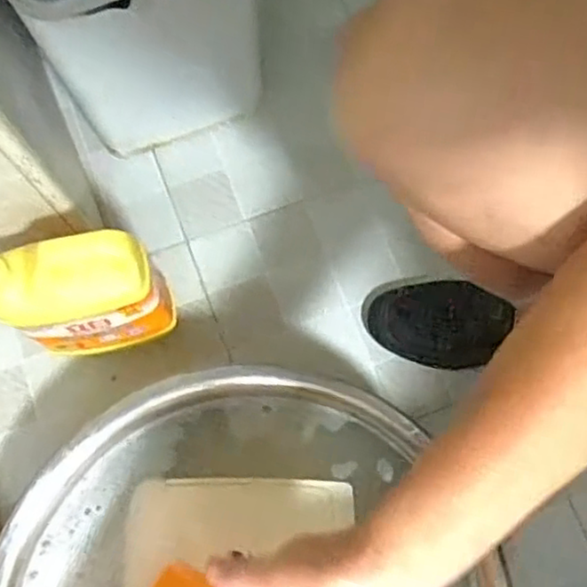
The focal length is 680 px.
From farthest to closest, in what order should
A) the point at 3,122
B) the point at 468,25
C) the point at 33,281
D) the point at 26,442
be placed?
the point at 26,442 → the point at 33,281 → the point at 3,122 → the point at 468,25

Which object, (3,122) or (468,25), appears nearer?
(468,25)

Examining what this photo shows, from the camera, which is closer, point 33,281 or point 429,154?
point 429,154

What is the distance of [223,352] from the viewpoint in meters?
0.796

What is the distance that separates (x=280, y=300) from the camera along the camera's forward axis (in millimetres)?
802

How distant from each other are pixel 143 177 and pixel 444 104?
0.547 m

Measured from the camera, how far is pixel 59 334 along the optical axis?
2.237 feet

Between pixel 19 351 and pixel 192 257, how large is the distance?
223 millimetres

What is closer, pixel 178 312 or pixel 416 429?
pixel 416 429

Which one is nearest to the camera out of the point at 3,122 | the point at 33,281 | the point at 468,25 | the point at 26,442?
the point at 468,25

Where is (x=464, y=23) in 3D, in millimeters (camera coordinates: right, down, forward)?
(89, -139, 359)

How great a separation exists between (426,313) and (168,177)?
1.162ft

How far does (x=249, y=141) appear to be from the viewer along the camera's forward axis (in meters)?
0.857

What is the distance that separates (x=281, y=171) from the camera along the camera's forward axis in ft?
2.776

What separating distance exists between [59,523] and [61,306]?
0.199 m

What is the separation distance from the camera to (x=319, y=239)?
0.809m

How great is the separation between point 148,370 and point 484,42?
0.545 m

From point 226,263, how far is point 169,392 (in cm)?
22.2

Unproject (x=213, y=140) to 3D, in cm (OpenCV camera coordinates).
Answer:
(-9.7, -18.5, 85.9)

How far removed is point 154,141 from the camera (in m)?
0.848

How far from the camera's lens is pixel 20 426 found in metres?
0.764

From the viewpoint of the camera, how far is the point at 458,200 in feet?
1.249

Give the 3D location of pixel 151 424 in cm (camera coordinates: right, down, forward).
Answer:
(-13.2, 12.3, 62.9)
